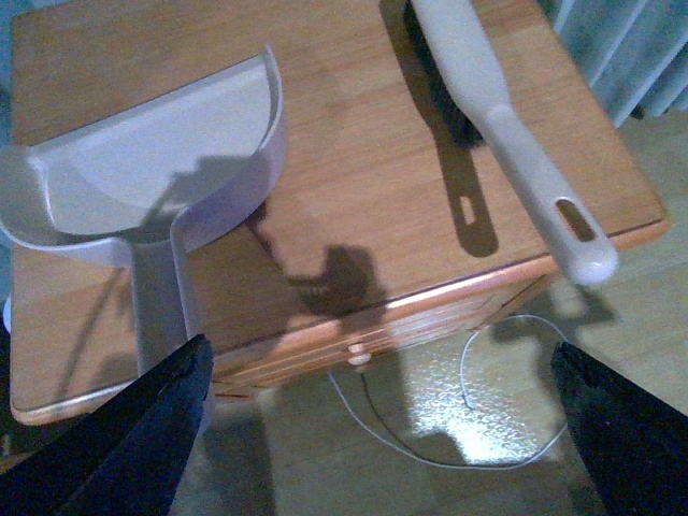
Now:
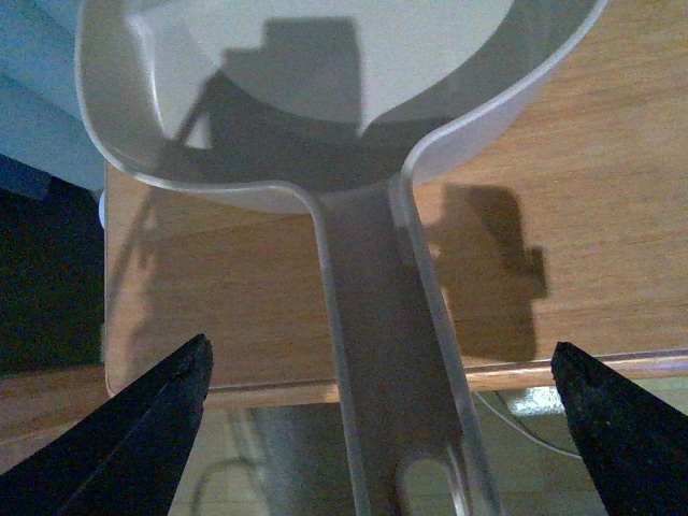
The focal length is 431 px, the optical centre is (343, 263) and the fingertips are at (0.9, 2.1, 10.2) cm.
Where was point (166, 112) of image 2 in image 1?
[56, 216]
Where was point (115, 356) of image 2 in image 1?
[19, 381]
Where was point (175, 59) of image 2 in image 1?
[62, 182]
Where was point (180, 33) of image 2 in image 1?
[65, 166]
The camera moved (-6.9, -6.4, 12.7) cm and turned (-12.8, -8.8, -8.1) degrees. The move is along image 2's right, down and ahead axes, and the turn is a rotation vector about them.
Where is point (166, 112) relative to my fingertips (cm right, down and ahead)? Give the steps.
Match in image 1: (56, 216)
Lens distortion: small
Corrected for the turn = (56, 216) rotated by (12.8, 8.8, 8.1) degrees = (146, 88)
Shift in y = 88 - 112 = -24 px
Pixels from centre = 88 - 263 = -175 px
Depth = (focal length × move down - pixels from centre × move ahead) / shift = (431 × (-6.4) - (-175) × 12.7) / (-24) = (-2758.4 - (-2222.5)) / (-24) = -535.9 / (-24) = 22.3 cm
Right of the camera ≈ -9.3 cm
Down from the camera ≈ -7.9 cm
From the fingertips = (right, down, depth) - fingertips = (-9.3, -7.9, 22.3) - (0.9, 2.1, 10.2) = (-10.2, -10.0, 12.1) cm
Would closing now pinch that exact spot? no
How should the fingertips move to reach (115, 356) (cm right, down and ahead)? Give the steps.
Match in image 1: (19, 381)
Lens distortion: small
Corrected for the turn = (19, 381) rotated by (12.8, 8.8, 8.1) degrees = (113, 239)
Shift in y = 239 - 356 = -117 px
Pixels from centre = 239 - 263 = -24 px
Depth = (focal length × move down - pixels from centre × move ahead) / shift = (431 × (-6.4) - (-24) × 12.7) / (-117) = (-2758.4 - (-304.8)) / (-117) = -2453.6 / (-117) = 21.0 cm
Right of the camera = (x - centre x) × depth / focal length = (115 - 343) × 21.0 / 431 = -11.1 cm
Down from the camera = (y - centre y) × depth / focal length = (356 - 263) × 21.0 / 431 = 4.5 cm
From the fingertips = (right, down, depth) - fingertips = (-11.1, 4.5, 21.0) - (0.9, 2.1, 10.2) = (-12.0, 2.4, 10.8) cm
Would closing now pinch that exact spot? no
